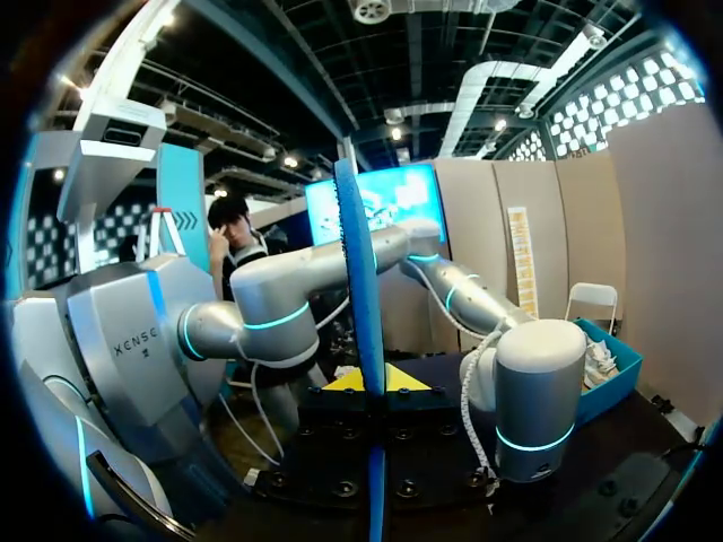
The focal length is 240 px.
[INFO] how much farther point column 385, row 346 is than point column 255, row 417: 2.7 feet
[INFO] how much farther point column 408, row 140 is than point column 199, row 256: 12.5 feet
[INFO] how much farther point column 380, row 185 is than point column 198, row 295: 4.3 feet
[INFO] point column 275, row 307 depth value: 1.1 feet
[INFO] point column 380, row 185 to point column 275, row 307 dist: 5.3 feet
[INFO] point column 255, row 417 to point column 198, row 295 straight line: 6.3 feet
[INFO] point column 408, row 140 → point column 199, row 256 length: 19.2 feet
